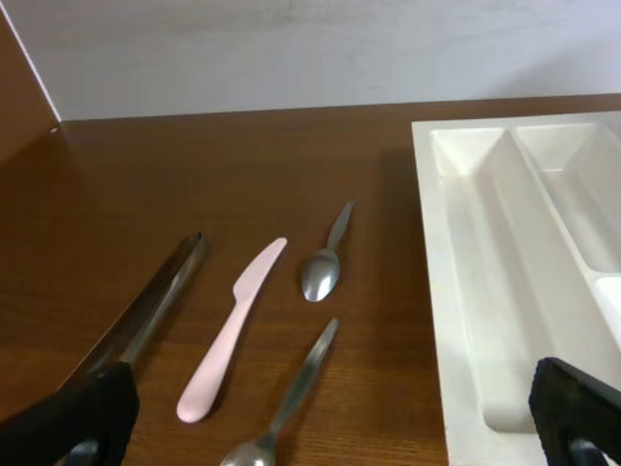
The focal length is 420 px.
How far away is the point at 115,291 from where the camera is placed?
0.360 meters

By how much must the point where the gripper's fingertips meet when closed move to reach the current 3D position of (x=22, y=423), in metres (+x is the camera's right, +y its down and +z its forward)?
(-0.050, -0.004, -0.027)

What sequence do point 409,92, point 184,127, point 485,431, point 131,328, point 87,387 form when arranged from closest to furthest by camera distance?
point 87,387, point 485,431, point 131,328, point 409,92, point 184,127

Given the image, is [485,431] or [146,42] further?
[146,42]

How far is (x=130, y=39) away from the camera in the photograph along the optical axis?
592 millimetres

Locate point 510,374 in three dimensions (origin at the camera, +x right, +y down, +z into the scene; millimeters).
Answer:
(122, 86, 247)

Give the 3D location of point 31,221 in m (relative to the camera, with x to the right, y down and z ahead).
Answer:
(-0.298, -0.012, 0.466)

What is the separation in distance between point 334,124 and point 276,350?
13.83 inches

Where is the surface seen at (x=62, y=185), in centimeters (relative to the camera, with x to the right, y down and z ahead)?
(-29.7, -5.7, 52.1)

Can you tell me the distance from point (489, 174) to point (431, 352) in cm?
21.9

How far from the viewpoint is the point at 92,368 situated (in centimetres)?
29.5

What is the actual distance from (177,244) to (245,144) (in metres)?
0.194

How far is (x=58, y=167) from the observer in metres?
0.561

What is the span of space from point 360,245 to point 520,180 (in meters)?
0.146

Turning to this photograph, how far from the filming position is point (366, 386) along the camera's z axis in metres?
0.258

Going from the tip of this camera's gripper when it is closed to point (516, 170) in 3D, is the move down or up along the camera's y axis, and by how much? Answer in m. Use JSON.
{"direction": "up", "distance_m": 0.088}

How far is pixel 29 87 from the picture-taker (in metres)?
0.632

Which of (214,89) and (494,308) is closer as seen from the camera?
(494,308)

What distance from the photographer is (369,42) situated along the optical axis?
21.35 inches

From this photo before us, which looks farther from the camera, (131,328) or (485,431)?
(131,328)

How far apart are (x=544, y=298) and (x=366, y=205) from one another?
181 millimetres

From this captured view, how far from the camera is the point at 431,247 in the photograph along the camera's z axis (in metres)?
0.271

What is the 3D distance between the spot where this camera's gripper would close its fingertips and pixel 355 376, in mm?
180

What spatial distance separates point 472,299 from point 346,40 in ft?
1.298

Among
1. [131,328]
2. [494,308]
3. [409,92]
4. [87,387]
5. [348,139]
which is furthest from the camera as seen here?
[409,92]

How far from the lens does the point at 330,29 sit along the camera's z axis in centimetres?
54.0

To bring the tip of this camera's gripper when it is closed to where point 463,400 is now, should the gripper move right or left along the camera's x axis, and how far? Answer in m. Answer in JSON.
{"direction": "right", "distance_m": 0.066}
